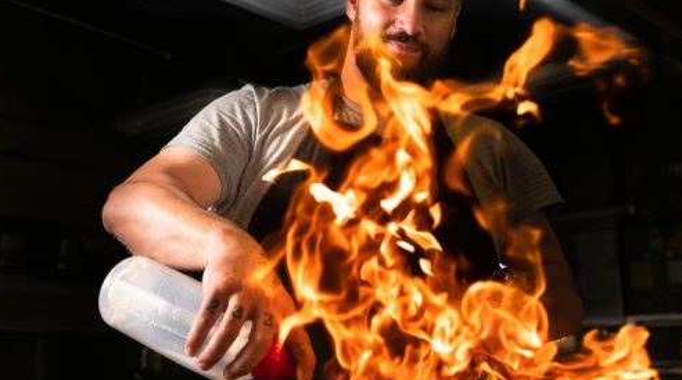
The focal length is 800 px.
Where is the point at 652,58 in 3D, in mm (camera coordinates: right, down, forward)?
(1525, -641, 3775)

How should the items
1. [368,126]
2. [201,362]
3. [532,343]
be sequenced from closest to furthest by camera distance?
[201,362] → [532,343] → [368,126]

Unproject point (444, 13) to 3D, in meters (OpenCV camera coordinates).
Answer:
(0.27, -0.46, 2.04)

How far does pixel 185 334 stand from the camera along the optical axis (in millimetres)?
1346

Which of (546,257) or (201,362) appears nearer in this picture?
(201,362)

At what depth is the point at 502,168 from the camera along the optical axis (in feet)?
6.92

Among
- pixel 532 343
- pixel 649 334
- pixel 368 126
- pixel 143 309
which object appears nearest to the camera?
pixel 143 309

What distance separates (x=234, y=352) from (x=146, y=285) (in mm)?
272

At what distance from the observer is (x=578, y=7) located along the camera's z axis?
124 inches

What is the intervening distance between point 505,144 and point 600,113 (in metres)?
3.00

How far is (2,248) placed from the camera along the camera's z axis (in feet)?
12.5

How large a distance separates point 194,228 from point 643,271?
393cm

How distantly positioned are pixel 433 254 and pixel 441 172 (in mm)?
230

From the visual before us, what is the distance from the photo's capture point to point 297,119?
1966mm

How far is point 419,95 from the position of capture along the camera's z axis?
2.00 m

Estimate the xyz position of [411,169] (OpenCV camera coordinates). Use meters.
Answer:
(0.17, -0.05, 1.97)

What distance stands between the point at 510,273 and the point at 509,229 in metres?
0.15

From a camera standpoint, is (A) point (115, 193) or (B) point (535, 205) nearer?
(A) point (115, 193)

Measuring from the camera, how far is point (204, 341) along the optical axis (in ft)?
3.89

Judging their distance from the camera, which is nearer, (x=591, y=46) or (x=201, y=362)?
(x=201, y=362)

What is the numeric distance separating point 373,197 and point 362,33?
0.43 m

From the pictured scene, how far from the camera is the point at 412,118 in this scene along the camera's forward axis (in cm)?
199

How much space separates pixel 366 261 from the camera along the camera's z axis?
1.87 m
